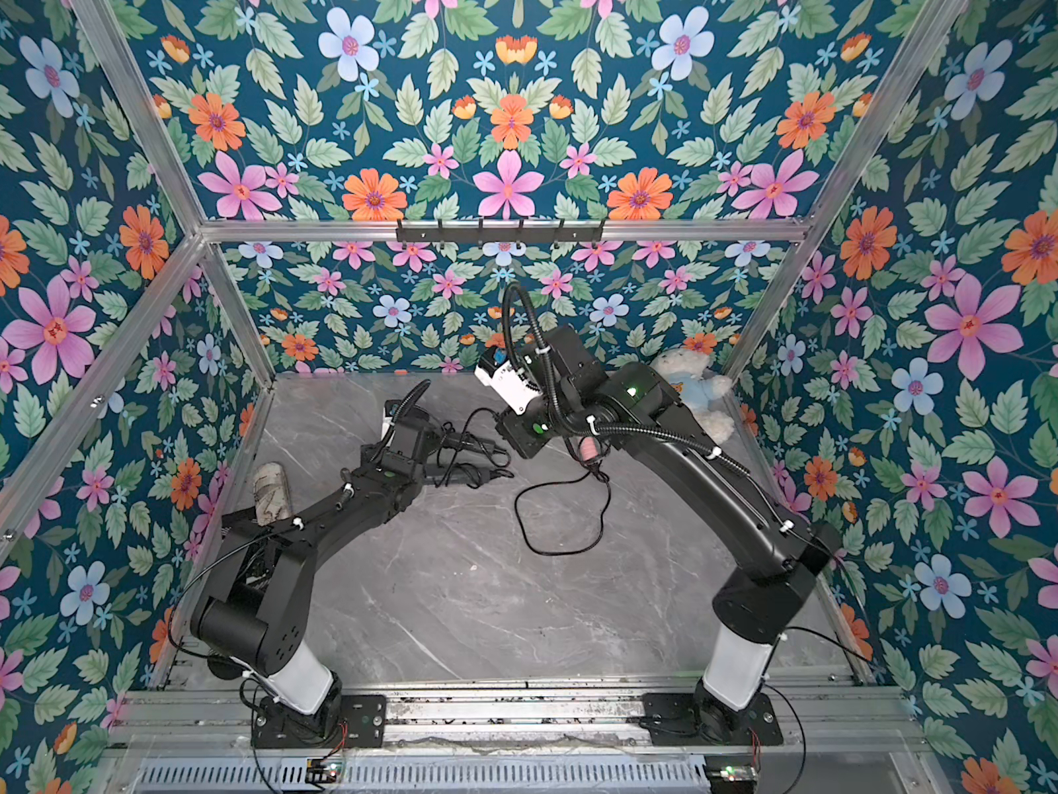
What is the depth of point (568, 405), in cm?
54.8
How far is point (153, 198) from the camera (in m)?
0.847
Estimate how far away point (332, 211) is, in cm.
93.1
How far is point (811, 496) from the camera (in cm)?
98.9
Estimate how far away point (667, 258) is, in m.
1.023
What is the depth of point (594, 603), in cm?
87.5
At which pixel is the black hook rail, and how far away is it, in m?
(440, 235), 0.934 m
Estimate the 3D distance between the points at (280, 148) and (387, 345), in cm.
47.2
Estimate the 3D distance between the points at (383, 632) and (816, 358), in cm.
97.9
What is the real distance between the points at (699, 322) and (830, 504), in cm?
47.2
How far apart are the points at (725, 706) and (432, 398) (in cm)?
81.5
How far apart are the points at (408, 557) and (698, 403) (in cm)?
71.2
